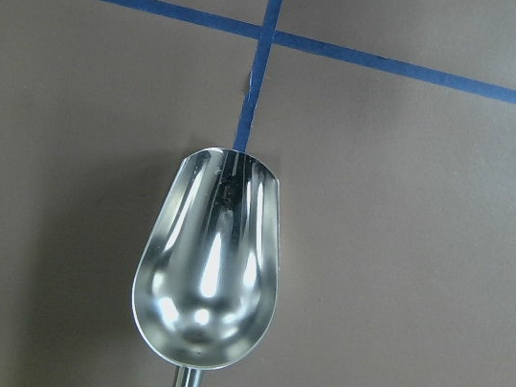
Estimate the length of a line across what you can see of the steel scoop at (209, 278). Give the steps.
Actual span: about 15.1 cm
Edges: (177, 364), (255, 158)
Span in the image = sqrt((255 - 177)^2 + (364 - 158)^2) = 220 px
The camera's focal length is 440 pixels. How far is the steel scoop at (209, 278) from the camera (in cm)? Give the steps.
Distance = focal length * actual span / span in the image = 440 * 15.1 / 220 = 30.2 cm
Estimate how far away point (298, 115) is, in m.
0.338
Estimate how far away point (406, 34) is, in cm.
33.8
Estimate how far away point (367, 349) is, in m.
0.352
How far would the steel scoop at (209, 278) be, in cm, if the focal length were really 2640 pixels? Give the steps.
Distance = focal length * actual span / span in the image = 2640 * 15.1 / 220 = 181.2 cm
